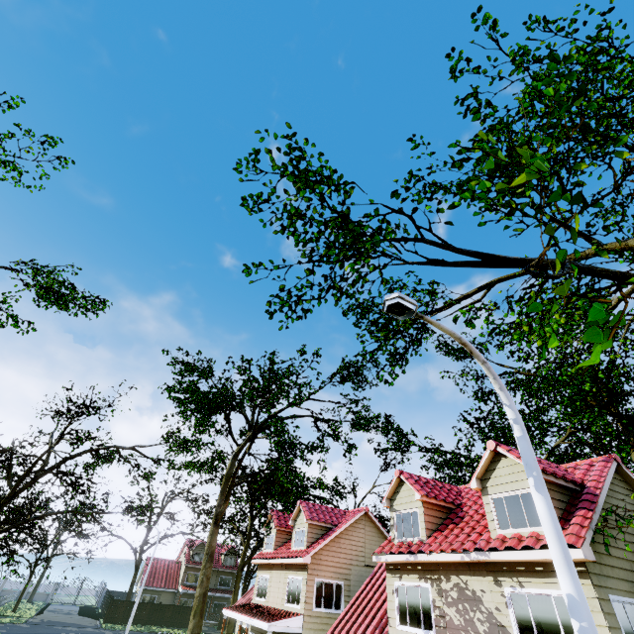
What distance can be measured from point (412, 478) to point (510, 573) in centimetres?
506

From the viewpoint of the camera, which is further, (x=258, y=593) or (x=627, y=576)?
(x=258, y=593)

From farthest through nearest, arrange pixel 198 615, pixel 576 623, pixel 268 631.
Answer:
pixel 198 615
pixel 268 631
pixel 576 623

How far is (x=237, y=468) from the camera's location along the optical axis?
3159 cm

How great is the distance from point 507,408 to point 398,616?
12.4m

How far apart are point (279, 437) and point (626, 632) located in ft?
67.3

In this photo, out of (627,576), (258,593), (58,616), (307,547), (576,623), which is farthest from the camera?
(58,616)

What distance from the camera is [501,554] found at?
31.0 feet

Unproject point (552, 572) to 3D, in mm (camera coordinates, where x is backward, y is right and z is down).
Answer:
(-8672, 6436, 6978)

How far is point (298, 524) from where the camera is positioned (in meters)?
21.1

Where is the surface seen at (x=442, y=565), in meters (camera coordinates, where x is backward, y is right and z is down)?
(-11.45, 4.52, 8.96)

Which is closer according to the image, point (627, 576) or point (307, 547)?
point (627, 576)

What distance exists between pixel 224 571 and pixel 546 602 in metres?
55.8

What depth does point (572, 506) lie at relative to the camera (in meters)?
9.75

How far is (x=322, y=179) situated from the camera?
7.36m

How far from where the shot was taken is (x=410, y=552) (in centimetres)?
1278

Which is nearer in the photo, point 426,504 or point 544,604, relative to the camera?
point 544,604

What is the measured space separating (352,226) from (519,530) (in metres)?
10.6

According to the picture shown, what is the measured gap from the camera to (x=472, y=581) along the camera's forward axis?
10367 mm

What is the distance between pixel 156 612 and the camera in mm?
39938

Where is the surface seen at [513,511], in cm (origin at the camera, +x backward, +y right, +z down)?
(-1012, 628, 621)

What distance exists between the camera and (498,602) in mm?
9484

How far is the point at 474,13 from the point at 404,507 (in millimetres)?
17053
